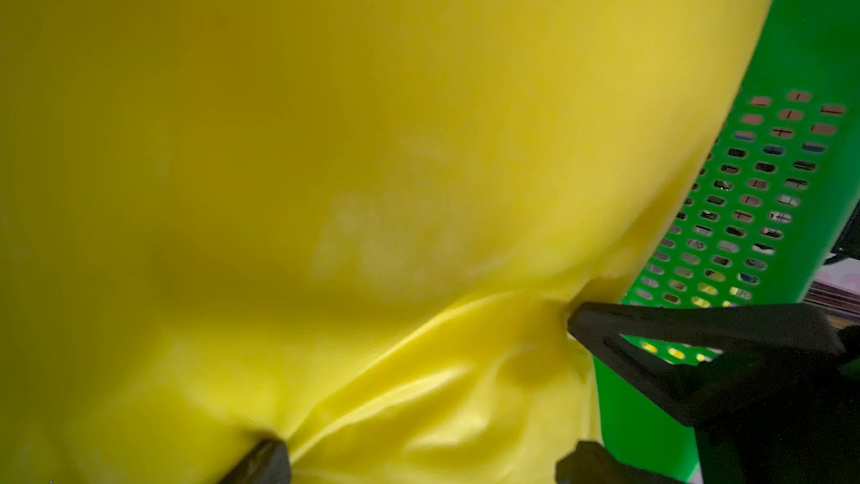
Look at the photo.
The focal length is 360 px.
7 cm forward along the gripper axis — would that still leave it short of the green basket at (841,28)? (yes/no) -> Yes
Vertical offset of the green basket w.r.t. gripper axis, end-effector frame. In centimeters, please. Just the number. Use signs: + is up. -> +10
What side-to-side motion aligns the claw with the green basket in centimeters? Just the number. Positive means right. -> +16
